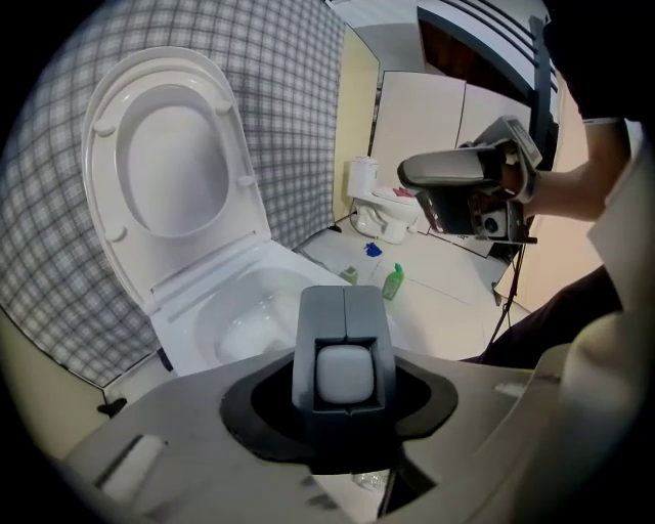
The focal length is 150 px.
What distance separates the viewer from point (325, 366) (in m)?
0.070

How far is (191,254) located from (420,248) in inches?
59.47

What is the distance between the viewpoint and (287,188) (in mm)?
781

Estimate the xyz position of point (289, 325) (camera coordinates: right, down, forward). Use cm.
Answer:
(-10.5, 15.5, 36.8)

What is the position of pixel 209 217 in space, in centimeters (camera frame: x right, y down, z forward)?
(-28.8, -11.3, 30.3)

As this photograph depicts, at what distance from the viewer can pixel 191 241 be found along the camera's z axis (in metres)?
0.253

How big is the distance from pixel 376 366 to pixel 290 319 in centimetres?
34.0

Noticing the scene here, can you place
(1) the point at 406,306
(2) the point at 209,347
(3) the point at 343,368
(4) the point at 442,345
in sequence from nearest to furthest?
1. (3) the point at 343,368
2. (2) the point at 209,347
3. (4) the point at 442,345
4. (1) the point at 406,306

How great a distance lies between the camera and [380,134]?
4.301 ft

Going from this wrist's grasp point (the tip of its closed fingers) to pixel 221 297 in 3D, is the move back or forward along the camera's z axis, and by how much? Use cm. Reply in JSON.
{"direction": "forward", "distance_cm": 18.2}

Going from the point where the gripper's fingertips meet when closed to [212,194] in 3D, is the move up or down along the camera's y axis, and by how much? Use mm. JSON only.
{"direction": "up", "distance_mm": 220}

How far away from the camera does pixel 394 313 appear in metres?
0.745

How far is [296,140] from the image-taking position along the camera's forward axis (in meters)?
0.669

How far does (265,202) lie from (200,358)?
2.297ft

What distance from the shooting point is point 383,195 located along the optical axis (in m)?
1.096

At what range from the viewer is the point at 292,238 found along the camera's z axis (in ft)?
3.221

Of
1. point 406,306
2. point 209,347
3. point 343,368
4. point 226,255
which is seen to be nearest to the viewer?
point 343,368

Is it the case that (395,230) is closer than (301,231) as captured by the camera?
No

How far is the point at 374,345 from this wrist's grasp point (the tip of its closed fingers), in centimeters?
3.7

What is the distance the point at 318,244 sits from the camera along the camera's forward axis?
1202mm

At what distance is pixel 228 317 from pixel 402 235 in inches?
53.38

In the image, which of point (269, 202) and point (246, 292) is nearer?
point (246, 292)

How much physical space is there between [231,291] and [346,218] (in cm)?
147.7

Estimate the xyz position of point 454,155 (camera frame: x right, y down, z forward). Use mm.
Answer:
(101, -89, 89)

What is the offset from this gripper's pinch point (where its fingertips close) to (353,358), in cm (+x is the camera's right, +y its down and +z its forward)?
(0.4, -0.5, -3.8)

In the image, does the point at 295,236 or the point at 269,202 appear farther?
the point at 295,236

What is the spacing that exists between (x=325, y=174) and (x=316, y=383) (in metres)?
1.190
